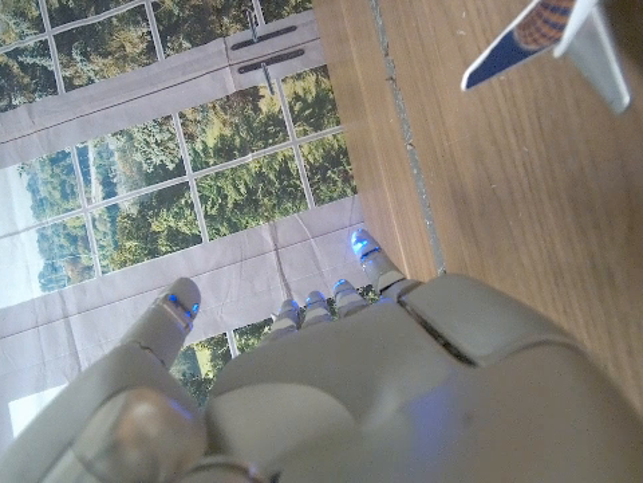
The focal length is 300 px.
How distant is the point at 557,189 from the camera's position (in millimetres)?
140

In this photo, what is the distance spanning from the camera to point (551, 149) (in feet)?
0.456

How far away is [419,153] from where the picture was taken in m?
0.264

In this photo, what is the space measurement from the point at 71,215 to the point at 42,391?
27.7 centimetres

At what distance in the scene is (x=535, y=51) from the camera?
100 mm

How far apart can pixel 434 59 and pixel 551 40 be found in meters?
0.125

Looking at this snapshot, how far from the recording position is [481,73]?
3.95 inches

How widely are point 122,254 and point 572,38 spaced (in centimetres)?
59.2

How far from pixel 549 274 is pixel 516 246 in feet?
0.074

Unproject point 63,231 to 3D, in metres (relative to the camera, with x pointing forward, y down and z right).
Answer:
(0.501, -0.017, -0.458)

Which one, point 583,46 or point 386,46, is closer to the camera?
point 583,46

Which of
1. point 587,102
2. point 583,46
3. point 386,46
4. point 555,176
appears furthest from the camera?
point 386,46

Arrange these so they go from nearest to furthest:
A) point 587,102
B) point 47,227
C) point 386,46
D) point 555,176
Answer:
point 587,102, point 555,176, point 386,46, point 47,227

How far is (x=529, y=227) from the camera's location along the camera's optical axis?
0.162 m

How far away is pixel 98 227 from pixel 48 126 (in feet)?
0.659

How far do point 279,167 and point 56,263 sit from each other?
0.420 meters

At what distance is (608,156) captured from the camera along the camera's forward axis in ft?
0.382

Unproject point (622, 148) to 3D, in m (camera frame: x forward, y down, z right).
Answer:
(0.111, -0.029, 0.103)

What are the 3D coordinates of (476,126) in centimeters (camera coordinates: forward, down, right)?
(18.5, -6.2, 9.0)

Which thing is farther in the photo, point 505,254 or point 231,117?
point 231,117

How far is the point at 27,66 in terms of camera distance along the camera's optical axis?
0.532 m

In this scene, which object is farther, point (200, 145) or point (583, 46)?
point (200, 145)

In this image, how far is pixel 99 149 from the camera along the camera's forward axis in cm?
52.0
